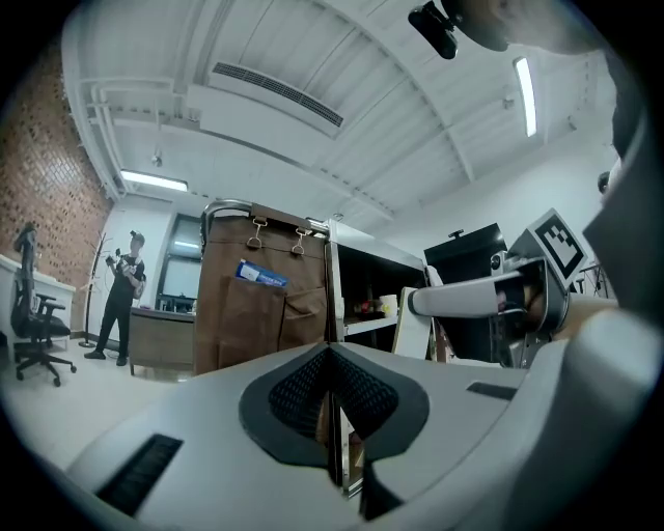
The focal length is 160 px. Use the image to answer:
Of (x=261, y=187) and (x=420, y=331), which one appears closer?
(x=420, y=331)

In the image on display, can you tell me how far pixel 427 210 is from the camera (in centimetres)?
326.9

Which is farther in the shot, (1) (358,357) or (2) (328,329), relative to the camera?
(2) (328,329)

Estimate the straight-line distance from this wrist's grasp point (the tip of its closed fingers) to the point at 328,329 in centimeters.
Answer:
28.1

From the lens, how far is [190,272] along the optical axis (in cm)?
248.4

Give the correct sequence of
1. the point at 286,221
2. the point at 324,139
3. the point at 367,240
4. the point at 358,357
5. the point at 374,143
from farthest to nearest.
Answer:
the point at 374,143, the point at 324,139, the point at 367,240, the point at 286,221, the point at 358,357

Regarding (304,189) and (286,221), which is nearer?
(286,221)

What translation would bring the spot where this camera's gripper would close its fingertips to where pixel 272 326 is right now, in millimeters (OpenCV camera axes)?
(-116, 62, 157)

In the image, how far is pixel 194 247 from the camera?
2631mm

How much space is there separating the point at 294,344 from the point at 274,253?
203mm

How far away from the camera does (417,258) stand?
34.35 inches

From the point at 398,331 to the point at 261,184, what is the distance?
3.055 metres

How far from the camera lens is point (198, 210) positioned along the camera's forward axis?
2696 mm

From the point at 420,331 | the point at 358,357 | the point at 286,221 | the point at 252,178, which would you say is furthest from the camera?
the point at 252,178

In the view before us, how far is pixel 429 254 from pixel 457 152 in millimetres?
1938

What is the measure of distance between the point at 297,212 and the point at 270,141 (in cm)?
191.2

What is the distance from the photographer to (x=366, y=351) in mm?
94

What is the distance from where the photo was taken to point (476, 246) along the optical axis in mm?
1983

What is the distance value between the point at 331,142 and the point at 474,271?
9.199 ft

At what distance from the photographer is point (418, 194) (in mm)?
3139

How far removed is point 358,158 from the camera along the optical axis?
7.671ft

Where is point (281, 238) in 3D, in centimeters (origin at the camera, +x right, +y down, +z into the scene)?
(-11.9, -6.3, 36.5)

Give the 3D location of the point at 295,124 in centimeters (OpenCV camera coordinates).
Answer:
(-38.6, -150.8, 134.3)

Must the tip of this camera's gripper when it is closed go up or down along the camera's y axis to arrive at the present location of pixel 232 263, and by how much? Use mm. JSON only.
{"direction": "up", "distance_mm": 53}

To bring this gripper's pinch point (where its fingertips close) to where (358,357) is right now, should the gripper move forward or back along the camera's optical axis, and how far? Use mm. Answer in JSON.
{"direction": "back", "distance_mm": 26}

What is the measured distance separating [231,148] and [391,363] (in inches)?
107.44

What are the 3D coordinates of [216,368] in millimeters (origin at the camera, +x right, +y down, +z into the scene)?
(-210, 193, 217)
